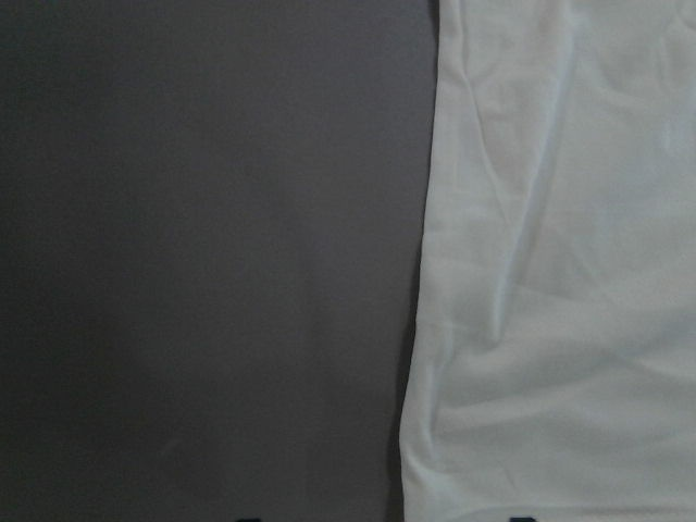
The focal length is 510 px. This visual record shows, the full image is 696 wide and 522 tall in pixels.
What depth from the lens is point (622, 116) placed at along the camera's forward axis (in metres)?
0.194

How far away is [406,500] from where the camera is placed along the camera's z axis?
0.566ft

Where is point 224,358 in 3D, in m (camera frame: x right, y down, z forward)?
(-0.041, 0.031, 0.168)

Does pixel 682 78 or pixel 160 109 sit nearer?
pixel 160 109

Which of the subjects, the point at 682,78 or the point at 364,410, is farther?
the point at 682,78

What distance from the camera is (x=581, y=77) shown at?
192 millimetres

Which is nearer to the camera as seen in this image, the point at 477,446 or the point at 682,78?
the point at 477,446

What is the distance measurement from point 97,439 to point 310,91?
135 millimetres

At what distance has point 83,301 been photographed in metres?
0.162

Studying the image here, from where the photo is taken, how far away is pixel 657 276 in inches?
7.62

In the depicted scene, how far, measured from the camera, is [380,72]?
0.591 feet

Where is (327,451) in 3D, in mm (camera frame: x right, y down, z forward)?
(-7, 64, 173)

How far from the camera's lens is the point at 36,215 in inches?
6.34

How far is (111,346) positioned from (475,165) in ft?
0.456

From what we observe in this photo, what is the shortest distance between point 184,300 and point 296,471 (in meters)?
0.069

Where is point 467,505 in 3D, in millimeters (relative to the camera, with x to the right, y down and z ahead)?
(41, 84, 176)

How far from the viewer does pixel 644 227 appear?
0.194 meters

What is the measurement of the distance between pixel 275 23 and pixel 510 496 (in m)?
0.185

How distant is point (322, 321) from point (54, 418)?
0.090 metres

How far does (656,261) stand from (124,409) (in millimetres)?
199

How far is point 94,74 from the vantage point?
0.542 ft
